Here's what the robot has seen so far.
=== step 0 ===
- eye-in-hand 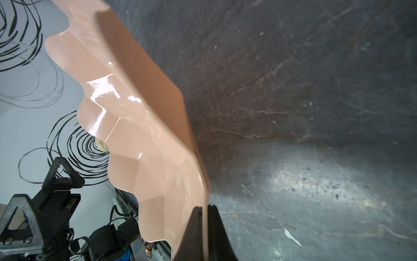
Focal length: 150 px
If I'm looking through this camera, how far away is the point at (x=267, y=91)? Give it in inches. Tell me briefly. 4.8 inches.
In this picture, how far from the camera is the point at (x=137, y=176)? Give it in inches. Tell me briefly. It's 8.1 inches away.
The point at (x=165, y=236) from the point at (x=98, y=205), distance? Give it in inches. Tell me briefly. Roughly 27.9 inches in a straight line.
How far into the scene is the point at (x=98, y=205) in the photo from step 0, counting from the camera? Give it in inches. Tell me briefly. Maybe 26.4 inches.
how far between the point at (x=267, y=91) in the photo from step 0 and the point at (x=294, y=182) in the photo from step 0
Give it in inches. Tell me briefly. 2.9 inches or so.
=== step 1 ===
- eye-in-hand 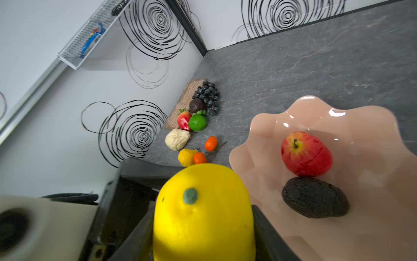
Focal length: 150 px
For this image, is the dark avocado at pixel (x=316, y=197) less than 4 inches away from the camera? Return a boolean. False
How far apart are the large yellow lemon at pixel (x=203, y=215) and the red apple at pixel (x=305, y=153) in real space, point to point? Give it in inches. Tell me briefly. That's roughly 9.0 inches.
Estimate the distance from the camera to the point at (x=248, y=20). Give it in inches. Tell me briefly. Somewhere near 23.1 inches.
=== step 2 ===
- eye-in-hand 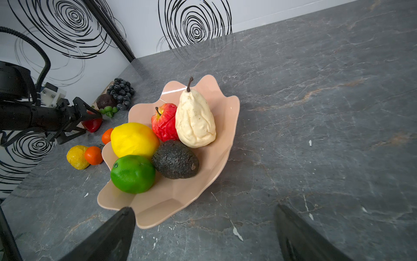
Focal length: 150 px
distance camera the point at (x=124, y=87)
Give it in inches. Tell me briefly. The camera is 19.7 inches from the point at (x=124, y=87).
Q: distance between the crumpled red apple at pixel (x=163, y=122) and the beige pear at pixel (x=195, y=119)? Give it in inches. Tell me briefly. About 2.8 inches.
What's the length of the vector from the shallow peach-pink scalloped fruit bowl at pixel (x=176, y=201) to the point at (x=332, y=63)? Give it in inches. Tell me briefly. Just about 13.7 inches.
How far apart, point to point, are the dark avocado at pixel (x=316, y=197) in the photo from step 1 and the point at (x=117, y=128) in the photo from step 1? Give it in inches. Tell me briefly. About 26.7 inches.
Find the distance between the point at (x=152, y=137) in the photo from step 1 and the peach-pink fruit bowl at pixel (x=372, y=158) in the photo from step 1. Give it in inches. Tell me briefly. The distance is about 28.3 inches.
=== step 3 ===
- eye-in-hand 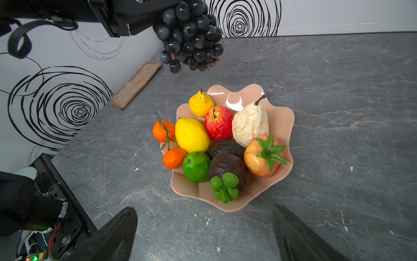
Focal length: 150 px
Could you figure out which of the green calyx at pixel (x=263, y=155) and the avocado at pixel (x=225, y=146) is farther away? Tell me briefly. The avocado is the more distant one.
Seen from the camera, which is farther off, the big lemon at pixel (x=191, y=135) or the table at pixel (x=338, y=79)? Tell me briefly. The table is more distant.
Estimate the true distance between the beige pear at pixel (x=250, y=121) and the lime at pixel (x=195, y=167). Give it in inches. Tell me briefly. Best guess: 4.4 inches.
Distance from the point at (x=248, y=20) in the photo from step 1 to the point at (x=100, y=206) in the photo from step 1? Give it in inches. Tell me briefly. ~28.0 inches
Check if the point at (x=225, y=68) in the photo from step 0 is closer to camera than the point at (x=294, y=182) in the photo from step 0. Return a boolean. False
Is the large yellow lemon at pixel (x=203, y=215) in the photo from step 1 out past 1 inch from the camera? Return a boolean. True
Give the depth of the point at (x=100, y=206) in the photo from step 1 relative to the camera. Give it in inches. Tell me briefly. The depth is 5.2 inches.
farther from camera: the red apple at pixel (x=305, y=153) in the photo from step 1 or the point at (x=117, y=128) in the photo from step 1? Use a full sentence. It would be the point at (x=117, y=128) in the photo from step 1.
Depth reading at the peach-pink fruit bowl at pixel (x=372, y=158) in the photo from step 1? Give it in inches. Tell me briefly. Roughly 8.3 inches from the viewpoint.
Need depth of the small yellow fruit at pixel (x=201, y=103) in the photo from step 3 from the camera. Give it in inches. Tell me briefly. That's 12.4 inches.
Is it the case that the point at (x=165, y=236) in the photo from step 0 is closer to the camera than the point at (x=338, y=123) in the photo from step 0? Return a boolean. False
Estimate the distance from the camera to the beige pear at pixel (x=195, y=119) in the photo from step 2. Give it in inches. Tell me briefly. 7.8 inches.
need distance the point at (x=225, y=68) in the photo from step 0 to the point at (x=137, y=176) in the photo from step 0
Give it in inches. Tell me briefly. approx 6.9 inches
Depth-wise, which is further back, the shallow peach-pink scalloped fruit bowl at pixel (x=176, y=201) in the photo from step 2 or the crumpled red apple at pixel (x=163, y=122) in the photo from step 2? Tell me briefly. The crumpled red apple is deeper.
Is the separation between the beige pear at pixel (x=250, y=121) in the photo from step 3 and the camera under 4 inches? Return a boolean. False
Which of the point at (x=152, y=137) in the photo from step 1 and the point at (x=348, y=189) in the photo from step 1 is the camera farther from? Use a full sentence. The point at (x=152, y=137) in the photo from step 1 is further.
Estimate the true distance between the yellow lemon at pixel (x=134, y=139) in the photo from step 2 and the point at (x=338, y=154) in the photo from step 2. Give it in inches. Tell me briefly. About 11.4 inches apart.
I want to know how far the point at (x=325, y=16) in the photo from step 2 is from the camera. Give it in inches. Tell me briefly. About 14.0 inches from the camera.
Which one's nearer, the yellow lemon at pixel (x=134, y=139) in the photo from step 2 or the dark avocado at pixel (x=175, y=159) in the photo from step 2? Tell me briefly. Looks like the dark avocado.
